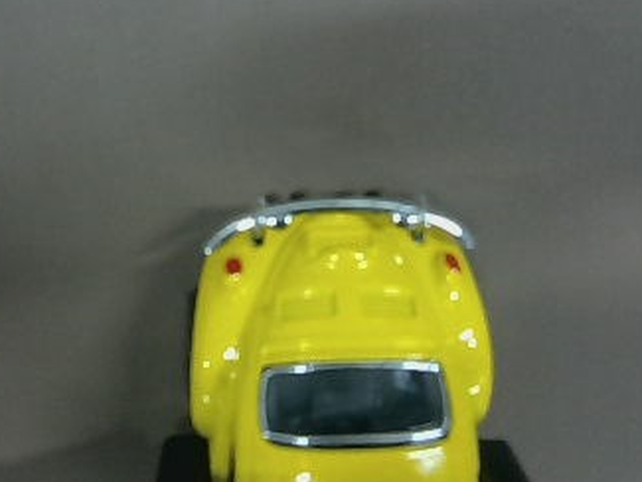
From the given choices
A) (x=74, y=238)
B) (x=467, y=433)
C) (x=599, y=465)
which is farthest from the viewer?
(x=599, y=465)

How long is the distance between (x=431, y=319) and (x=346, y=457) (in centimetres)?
2.3

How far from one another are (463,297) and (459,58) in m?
0.038

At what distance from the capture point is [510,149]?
14.9 cm

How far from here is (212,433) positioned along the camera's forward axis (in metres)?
0.135

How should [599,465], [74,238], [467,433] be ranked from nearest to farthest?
[467,433] → [74,238] → [599,465]

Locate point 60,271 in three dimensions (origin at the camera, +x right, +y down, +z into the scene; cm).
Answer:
(-4.3, 0.5, 15.1)

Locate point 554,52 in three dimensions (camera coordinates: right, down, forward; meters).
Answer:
(0.037, -0.030, 0.144)

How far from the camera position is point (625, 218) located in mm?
155

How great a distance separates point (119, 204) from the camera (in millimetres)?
148

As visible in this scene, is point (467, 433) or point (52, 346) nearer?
point (467, 433)

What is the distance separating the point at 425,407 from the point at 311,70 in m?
0.054

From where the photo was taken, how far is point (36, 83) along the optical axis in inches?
5.52

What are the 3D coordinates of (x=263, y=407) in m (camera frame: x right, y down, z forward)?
(-0.008, 0.022, 0.125)

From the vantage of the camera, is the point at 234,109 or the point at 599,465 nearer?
the point at 234,109

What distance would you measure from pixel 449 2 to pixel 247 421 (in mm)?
70

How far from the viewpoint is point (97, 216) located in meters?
0.148

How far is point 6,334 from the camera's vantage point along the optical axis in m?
0.154

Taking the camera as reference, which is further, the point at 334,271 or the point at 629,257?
the point at 629,257

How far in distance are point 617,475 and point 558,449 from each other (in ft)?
0.040

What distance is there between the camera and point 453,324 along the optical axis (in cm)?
13.3

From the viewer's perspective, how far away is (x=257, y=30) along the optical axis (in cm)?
14.0
